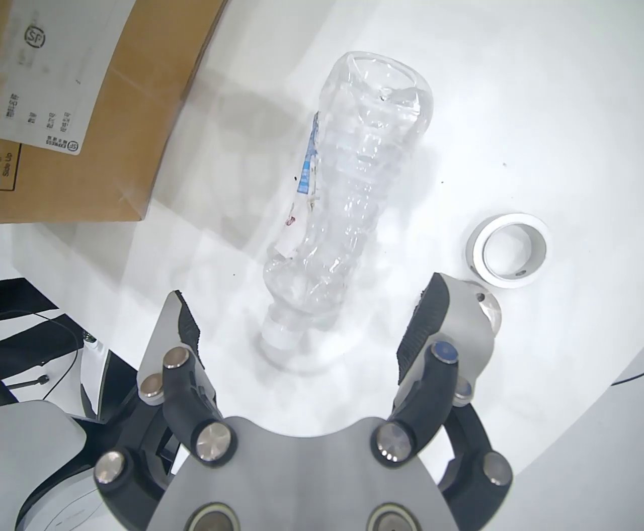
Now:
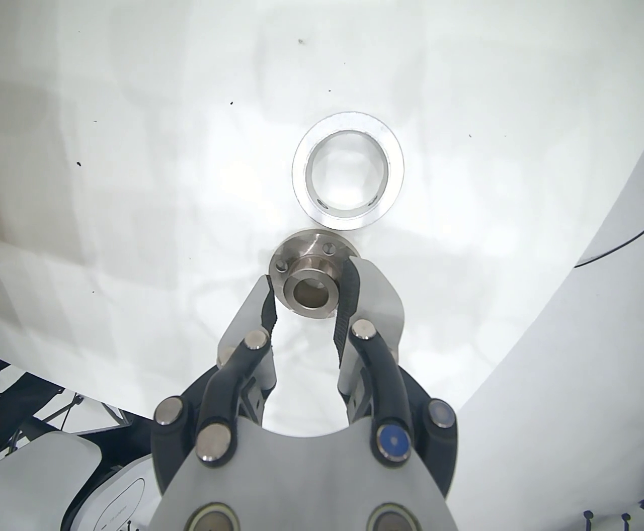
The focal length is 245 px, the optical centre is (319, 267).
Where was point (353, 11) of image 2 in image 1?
[544, 160]
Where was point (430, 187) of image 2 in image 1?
[560, 278]
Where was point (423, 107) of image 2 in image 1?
[569, 226]
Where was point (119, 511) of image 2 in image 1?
[77, 512]
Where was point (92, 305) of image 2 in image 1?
[225, 285]
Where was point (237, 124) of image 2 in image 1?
[440, 196]
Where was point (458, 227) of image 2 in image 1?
[571, 311]
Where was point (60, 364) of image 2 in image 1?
[139, 329]
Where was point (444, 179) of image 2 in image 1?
[570, 275]
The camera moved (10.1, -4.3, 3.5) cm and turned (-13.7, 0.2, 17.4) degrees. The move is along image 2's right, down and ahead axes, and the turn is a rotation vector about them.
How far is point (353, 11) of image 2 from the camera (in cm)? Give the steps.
In image 1: (544, 160)
Lens distortion: too large to triangulate
Depth ≈ 8.9 cm
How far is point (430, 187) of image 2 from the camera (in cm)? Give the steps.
In image 1: (560, 278)
Lens distortion: too large to triangulate
Depth ≈ 11.8 cm
